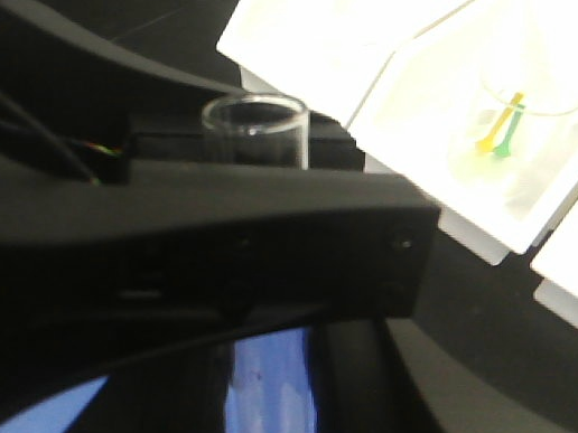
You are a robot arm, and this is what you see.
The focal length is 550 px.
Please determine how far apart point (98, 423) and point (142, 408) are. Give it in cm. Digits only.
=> 0.6
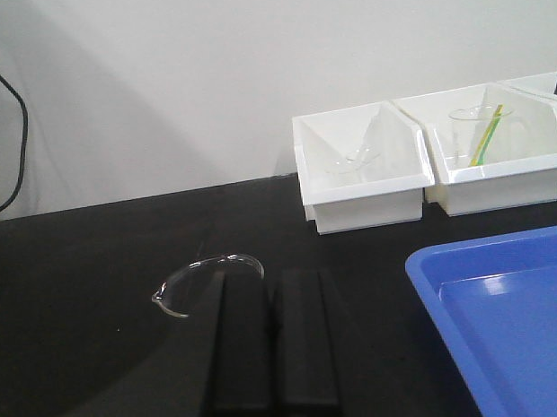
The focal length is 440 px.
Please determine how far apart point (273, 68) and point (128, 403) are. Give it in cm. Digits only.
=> 73.1
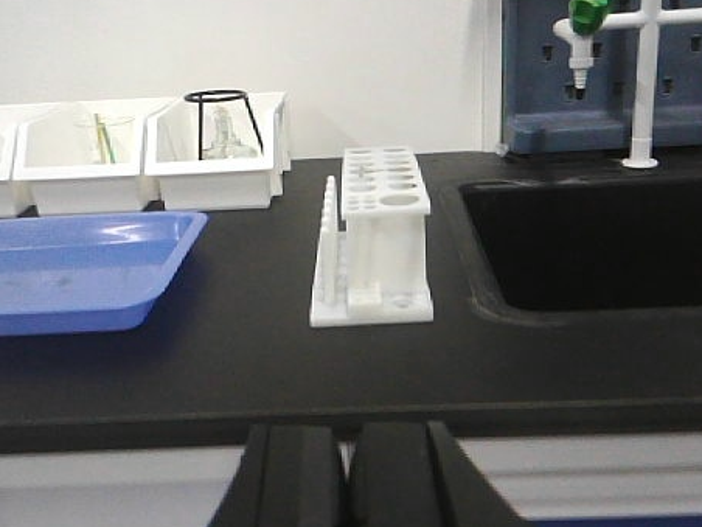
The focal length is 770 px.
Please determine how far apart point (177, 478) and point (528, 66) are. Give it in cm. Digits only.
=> 82.9
